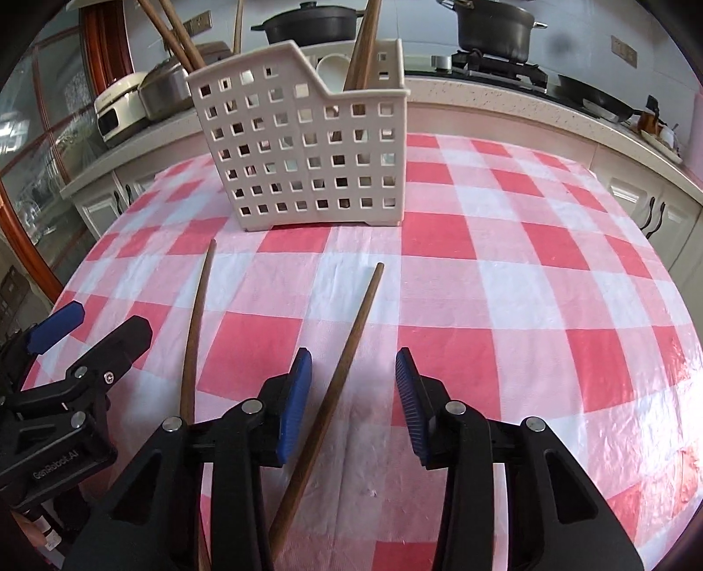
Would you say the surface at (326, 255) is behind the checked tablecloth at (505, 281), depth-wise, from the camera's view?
Yes.
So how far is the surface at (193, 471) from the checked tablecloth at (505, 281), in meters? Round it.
0.19 meters.
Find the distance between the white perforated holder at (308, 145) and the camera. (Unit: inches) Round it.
6 inches.
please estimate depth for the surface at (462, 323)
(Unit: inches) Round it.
6 inches.
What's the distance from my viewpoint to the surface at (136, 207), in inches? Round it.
13 inches.
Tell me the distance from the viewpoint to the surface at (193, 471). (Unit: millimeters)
54 millimeters.
